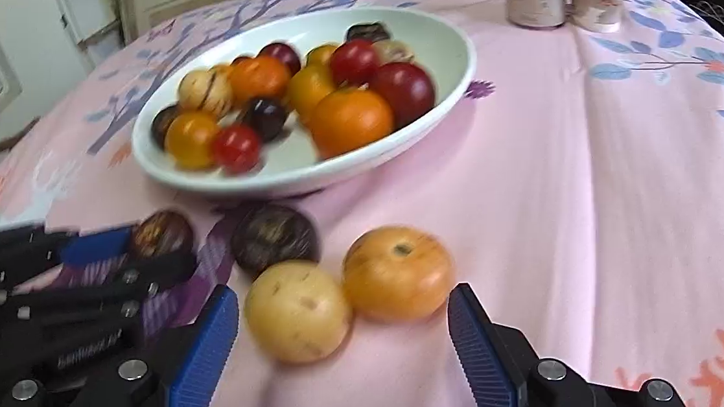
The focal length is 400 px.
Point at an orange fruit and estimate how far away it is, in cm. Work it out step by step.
Location: (347, 120)
Endpoints: (311, 133), (387, 103)
Size in pixels = √((387 − 311)² + (133 − 103)²) = 82 px
Physical size ≈ 4.3 cm
Distance = focal length × physical size ÷ size in pixels = 400 × 4.3 ÷ 82 = 21.0 cm
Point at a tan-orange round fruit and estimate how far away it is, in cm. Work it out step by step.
Location: (398, 272)
Endpoints: (343, 273), (454, 273)
Size in pixels = 454 − 343 = 111 px
Physical size ≈ 4.3 cm
Distance = focal length × physical size ÷ size in pixels = 400 × 4.3 ÷ 111 = 15.5 cm
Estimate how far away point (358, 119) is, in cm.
20.1
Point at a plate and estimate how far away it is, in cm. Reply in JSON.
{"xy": [293, 152], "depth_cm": 24.7}
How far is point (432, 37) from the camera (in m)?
0.295
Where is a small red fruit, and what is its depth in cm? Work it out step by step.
Location: (354, 61)
Endpoints: (330, 70), (377, 56)
Size in pixels = √((377 − 330)² + (70 − 56)²) = 49 px
Physical size ≈ 2.9 cm
Distance = focal length × physical size ÷ size in pixels = 400 × 2.9 ÷ 49 = 23.7 cm
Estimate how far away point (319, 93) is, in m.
0.241
